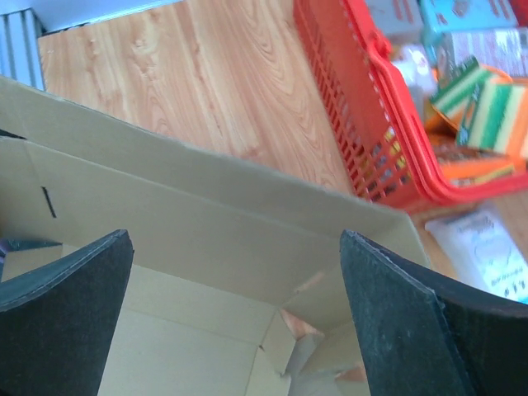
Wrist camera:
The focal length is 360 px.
If the gripper is at the image centre, which way, right or left, must it move in the image to get away from the white packet at 473,238?
left

Taking the gripper as zero, is the white packet at 473,238's sideways error toward the camera's left or right?
right

